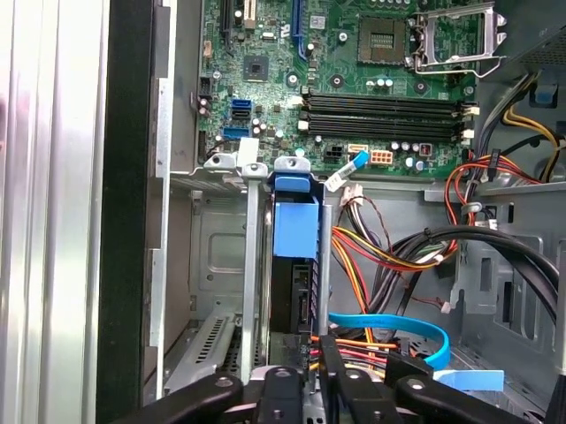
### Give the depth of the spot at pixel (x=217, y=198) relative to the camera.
32.4 cm.

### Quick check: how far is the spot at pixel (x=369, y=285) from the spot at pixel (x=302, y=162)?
19.3 cm.

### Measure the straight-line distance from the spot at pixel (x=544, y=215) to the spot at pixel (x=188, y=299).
28.1 cm.

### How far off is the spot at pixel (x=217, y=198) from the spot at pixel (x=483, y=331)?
25.7 cm.

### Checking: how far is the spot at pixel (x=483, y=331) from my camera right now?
29.0 cm.

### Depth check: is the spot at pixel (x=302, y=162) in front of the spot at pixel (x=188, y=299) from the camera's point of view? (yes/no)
Yes.

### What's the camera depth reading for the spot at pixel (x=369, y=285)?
32.3 cm.

